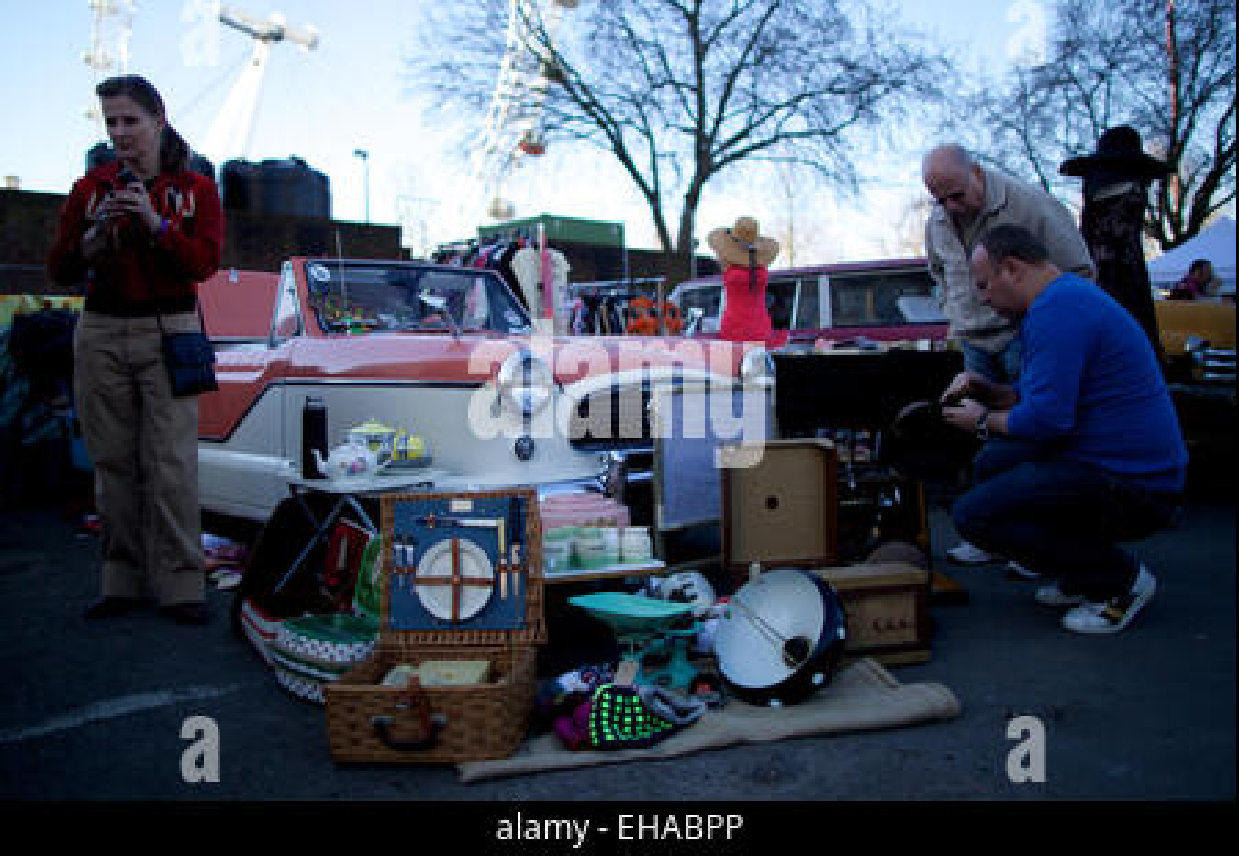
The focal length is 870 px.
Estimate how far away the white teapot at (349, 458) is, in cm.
324.4
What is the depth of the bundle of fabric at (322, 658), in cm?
273.4
